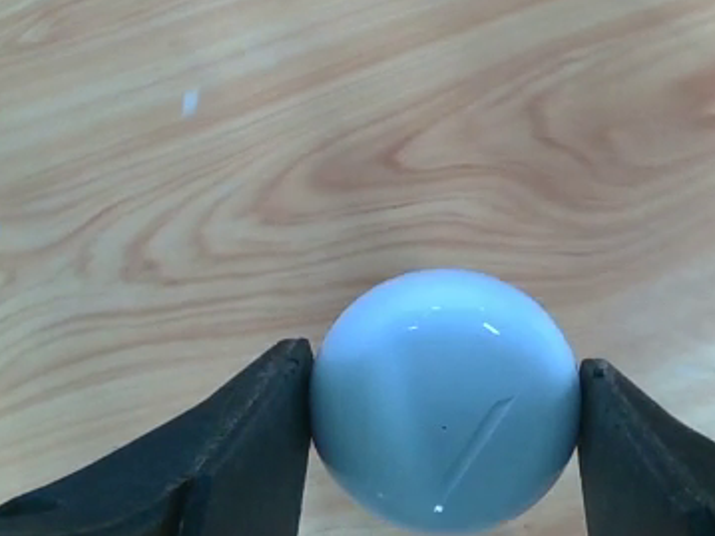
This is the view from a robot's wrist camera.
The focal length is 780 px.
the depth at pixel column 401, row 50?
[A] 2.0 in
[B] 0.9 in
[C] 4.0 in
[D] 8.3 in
D
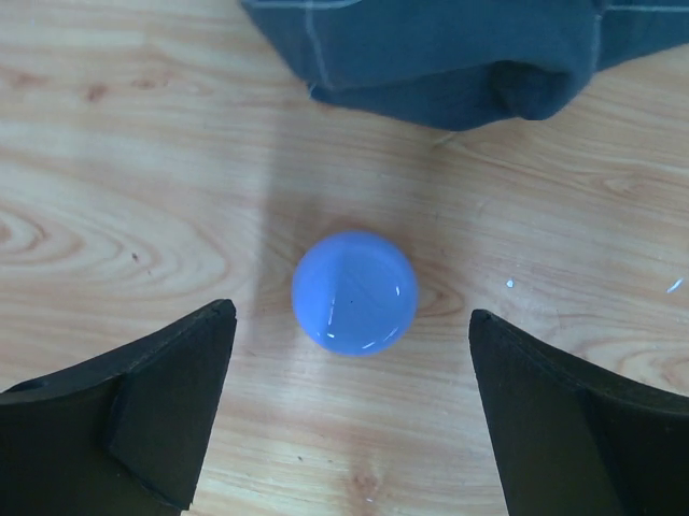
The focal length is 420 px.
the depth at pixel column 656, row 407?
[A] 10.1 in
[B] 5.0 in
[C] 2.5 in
C
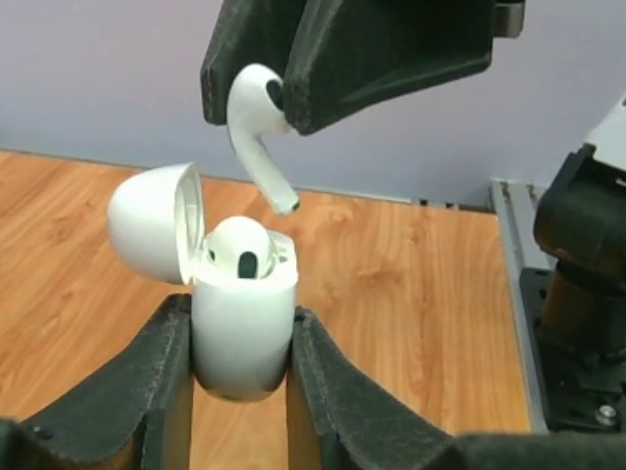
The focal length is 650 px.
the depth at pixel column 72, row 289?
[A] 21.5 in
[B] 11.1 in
A
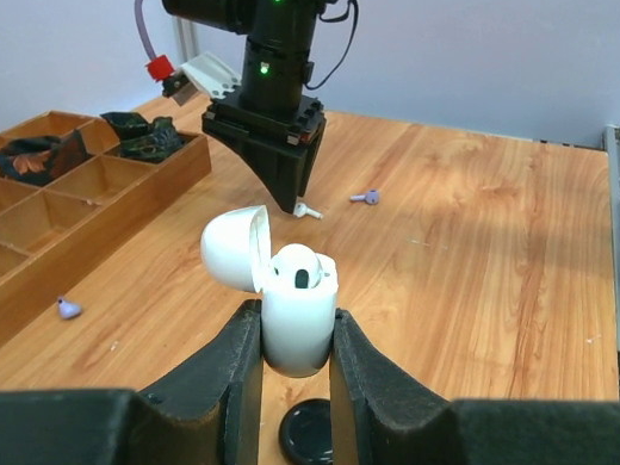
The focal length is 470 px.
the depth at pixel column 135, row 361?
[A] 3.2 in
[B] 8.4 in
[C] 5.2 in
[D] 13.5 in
D
